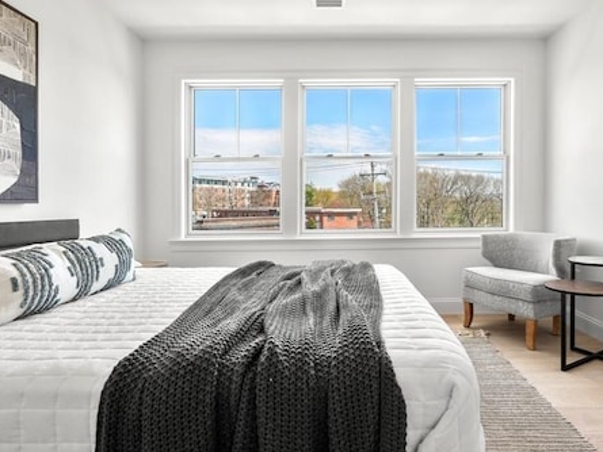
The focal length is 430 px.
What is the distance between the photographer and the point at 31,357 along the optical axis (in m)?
1.39

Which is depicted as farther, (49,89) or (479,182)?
(479,182)

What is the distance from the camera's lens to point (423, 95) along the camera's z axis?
4.02 m

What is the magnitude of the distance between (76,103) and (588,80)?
3862mm

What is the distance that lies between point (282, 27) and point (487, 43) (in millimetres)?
1904

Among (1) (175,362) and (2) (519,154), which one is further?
(2) (519,154)

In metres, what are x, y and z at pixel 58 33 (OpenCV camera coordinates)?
(-1.57, -1.27, 2.95)

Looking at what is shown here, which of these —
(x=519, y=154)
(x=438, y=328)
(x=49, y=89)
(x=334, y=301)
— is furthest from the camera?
(x=519, y=154)

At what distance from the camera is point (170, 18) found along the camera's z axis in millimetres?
3603

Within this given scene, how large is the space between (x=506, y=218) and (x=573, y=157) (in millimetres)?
866

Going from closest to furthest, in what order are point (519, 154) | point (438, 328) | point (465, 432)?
point (465, 432) < point (438, 328) < point (519, 154)

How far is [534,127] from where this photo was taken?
3844 millimetres

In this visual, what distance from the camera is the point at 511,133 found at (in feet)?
12.9

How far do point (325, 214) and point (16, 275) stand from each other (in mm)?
2738

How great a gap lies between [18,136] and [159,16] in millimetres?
1623

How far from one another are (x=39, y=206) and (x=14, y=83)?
28.5 inches

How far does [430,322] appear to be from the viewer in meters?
1.52

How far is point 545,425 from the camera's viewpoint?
1.99 metres

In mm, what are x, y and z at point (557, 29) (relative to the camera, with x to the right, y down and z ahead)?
(2295, -1766, 3528)

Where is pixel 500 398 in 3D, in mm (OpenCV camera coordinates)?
(1086, 937, 2278)

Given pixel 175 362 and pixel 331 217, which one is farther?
pixel 331 217

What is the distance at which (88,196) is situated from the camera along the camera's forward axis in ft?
10.9

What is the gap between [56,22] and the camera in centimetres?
293
